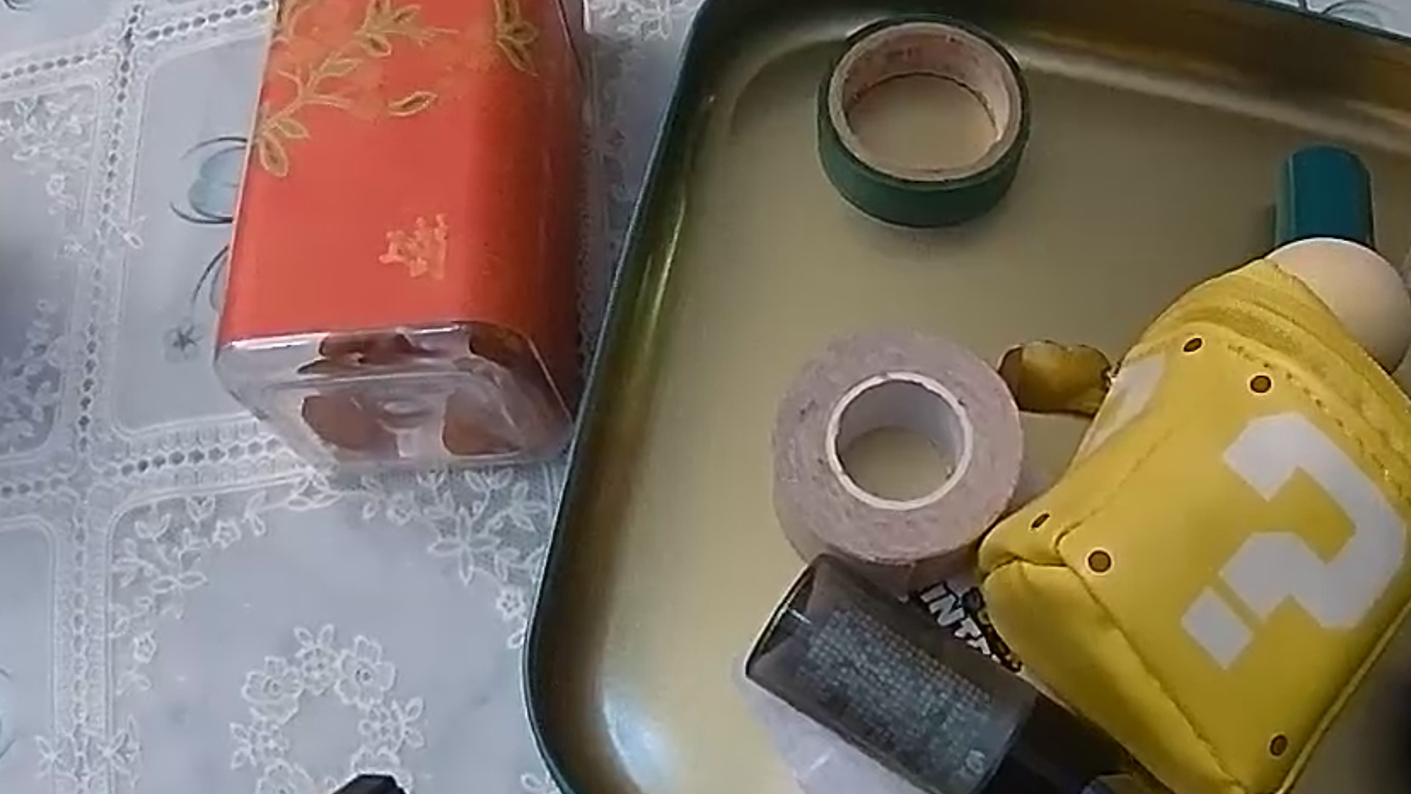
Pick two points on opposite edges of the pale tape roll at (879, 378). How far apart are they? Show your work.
Actual span ~ 4.7 cm
Edges: (861, 564), (936, 339)
Span in pixels = sqrt((936 - 861)**2 + (564 - 339)**2) = 237 px
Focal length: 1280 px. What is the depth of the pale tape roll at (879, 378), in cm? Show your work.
Distance from the camera = focal length * actual span / span in pixels = 1280 * 4.7 / 237 = 25.4 cm
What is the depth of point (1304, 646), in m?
0.19
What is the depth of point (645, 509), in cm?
26.4
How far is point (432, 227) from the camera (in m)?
0.22
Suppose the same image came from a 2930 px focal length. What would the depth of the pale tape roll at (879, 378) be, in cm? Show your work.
Distance from the camera = focal length * actual span / span in pixels = 2930 * 4.7 / 237 = 58.1 cm
